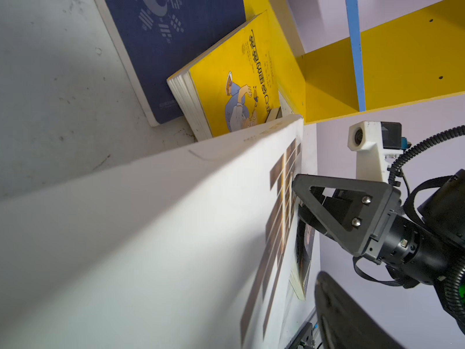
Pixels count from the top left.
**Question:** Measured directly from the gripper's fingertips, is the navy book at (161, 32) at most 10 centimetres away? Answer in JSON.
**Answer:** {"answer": false}

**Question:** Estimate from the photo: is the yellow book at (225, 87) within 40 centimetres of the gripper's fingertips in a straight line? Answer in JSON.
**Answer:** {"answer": true}

